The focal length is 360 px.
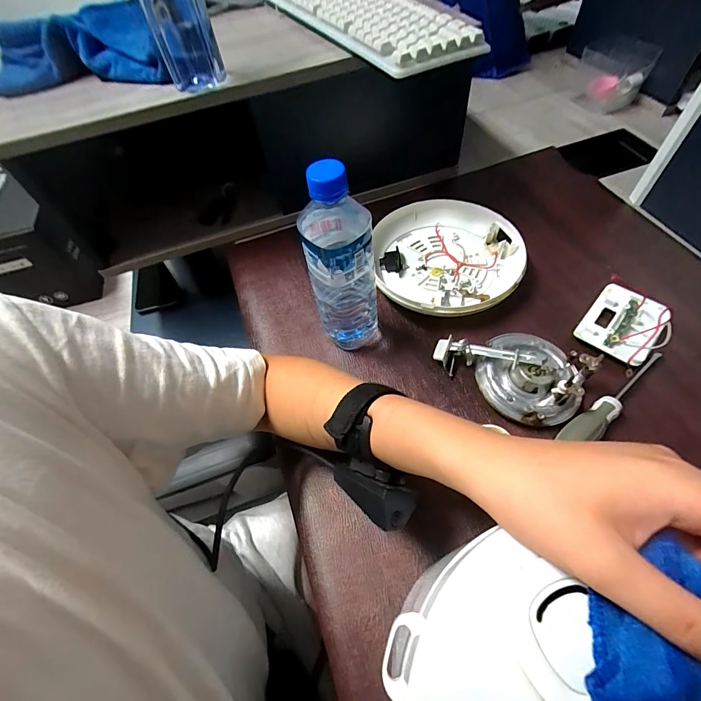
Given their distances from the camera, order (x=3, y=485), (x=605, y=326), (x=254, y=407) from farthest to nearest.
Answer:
(x=605, y=326) → (x=254, y=407) → (x=3, y=485)

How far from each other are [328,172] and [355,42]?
0.256m

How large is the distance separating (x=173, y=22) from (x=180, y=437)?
0.431 metres

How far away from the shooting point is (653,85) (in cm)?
70.0

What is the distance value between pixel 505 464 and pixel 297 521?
24.4cm

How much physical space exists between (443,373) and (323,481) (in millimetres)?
180

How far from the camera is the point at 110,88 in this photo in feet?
1.447

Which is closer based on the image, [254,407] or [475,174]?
[254,407]

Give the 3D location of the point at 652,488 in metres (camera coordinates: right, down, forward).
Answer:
(0.122, 0.056, 0.147)

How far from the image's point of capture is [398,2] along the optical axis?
488 mm

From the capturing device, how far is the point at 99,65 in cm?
43.8

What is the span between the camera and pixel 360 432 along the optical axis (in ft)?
0.829

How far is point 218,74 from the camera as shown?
0.441 metres

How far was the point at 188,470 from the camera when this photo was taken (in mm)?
495

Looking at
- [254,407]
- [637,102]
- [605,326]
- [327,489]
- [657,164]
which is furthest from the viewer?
[637,102]

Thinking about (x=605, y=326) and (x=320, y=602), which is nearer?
(x=320, y=602)

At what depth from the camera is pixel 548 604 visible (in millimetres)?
164

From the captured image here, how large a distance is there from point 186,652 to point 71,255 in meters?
0.666

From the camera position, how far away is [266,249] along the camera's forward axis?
1.860ft

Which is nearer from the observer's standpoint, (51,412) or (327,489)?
(51,412)

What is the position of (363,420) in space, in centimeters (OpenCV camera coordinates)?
(0.9, 4.9, 25.3)

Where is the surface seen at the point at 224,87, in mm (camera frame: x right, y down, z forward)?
(-151, -314, 434)

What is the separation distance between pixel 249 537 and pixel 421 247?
491mm
